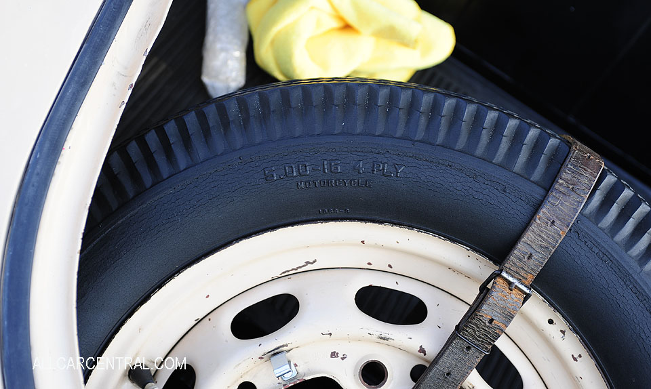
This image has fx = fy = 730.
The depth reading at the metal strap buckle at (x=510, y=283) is 56cm.
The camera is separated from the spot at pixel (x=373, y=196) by 59cm.
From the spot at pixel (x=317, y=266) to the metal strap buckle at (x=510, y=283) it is 17cm.
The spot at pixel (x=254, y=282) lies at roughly 63cm from the camera.
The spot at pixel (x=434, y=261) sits 62cm from the camera.
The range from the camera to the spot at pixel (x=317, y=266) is 63cm.
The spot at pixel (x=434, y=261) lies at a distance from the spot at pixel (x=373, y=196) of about 8cm.
